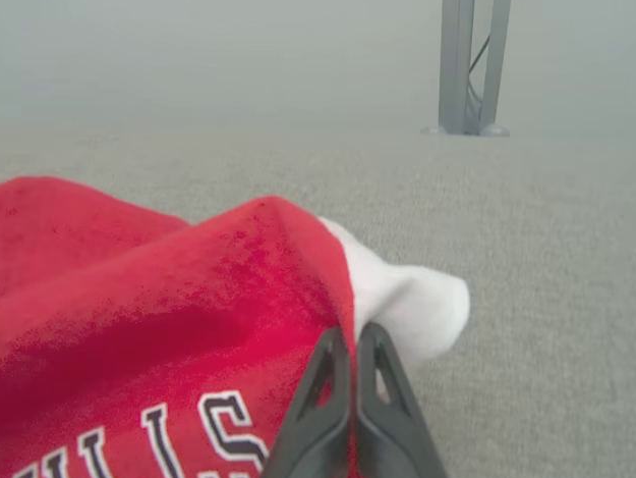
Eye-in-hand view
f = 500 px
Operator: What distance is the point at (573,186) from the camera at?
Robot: 27.6 cm
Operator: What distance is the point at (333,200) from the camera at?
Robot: 28.4 cm
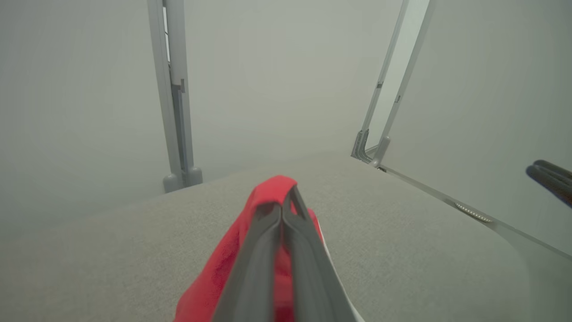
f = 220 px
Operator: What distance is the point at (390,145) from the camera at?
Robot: 103.9 cm
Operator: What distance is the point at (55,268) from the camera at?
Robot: 23.2 cm
